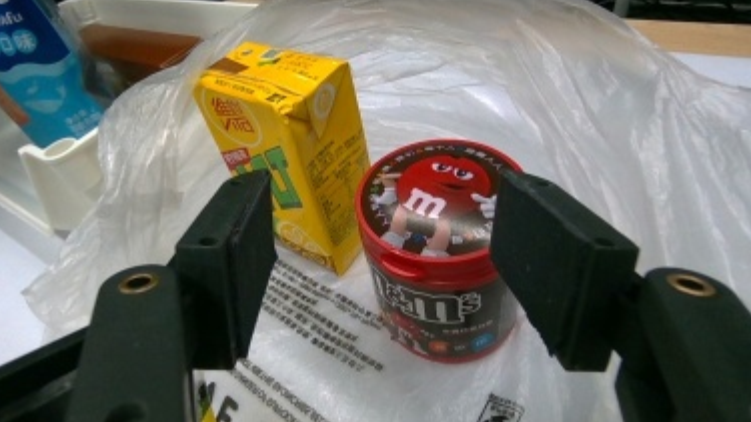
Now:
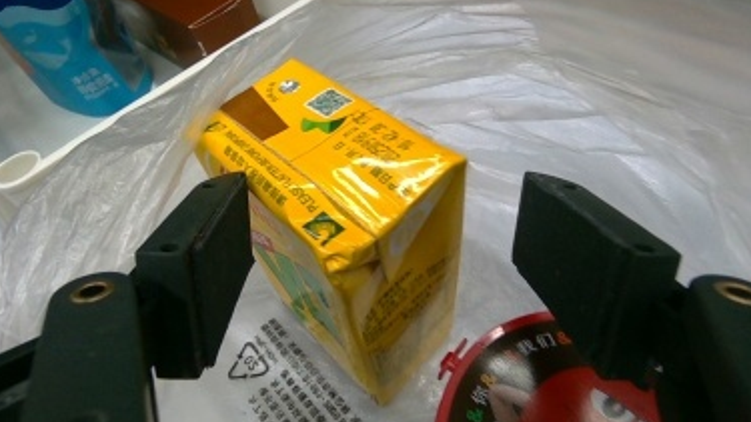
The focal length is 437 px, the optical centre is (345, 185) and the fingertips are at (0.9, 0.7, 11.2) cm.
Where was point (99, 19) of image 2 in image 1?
[86, 70]
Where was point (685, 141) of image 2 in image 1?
[489, 64]
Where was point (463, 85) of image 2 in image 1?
[359, 59]
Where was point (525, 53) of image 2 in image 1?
[388, 28]
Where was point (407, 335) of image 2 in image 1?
[343, 197]
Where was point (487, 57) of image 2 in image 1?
[367, 35]
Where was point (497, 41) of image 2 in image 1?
[369, 22]
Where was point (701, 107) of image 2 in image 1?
[487, 39]
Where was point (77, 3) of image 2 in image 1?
[72, 56]
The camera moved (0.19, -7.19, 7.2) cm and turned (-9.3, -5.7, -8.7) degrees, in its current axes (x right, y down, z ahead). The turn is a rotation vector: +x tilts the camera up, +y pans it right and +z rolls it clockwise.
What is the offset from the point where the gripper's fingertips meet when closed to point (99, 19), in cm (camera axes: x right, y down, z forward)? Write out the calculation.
Same point in image 1: (86, 70)
Lens distortion: small
With the camera's turn undone = (86, 70) rotated by (9.3, 5.7, 8.7) degrees = (153, -38)
Disparity in y = -38 - 19 = -57 px
Pixels from centre = -38 - 185 = -223 px
Depth = (focal length × move down - pixels from centre × move ahead) / disparity = (437 × (-7.19) - (-223) × 7.2) / (-57) = (-3142.03 - (-1605.6)) / (-57) = -1536.43 / (-57) = 27.0 cm
Right of the camera ≈ -15.4 cm
Down from the camera ≈ -10.4 cm
From the fingertips = (right, down, depth) - fingertips = (-15.4, -10.4, 27.0) - (0.9, 0.7, 11.2) = (-16.3, -11.1, 15.8) cm
If I closed now, would that point be between the fingertips? no
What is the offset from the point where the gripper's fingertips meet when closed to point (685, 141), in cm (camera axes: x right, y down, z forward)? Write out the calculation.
Same point in image 1: (489, 64)
Lens distortion: small
With the camera's turn undone = (489, 64) rotated by (9.3, 5.7, 8.7) degrees = (574, 6)
Disparity in y = 6 - 141 = -135 px
Pixels from centre = 6 - 185 = -179 px
Depth = (focal length × move down - pixels from centre × move ahead) / disparity = (437 × (-7.19) - (-179) × 7.2) / (-135) = (-3142.03 - (-1288.8)) / (-135) = -1853.23 / (-135) = 13.7 cm
Right of the camera = (x - centre x) × depth / focal length = (685 - 345) × 13.7 / 437 = 10.7 cm
Down from the camera = (y - centre y) × depth / focal length = (141 - 185) × 13.7 / 437 = -1.4 cm
From the fingertips = (right, down, depth) - fingertips = (10.7, -1.4, 13.7) - (0.9, 0.7, 11.2) = (9.8, -2.1, 2.5) cm
If I closed now, would that point be between the fingertips? no
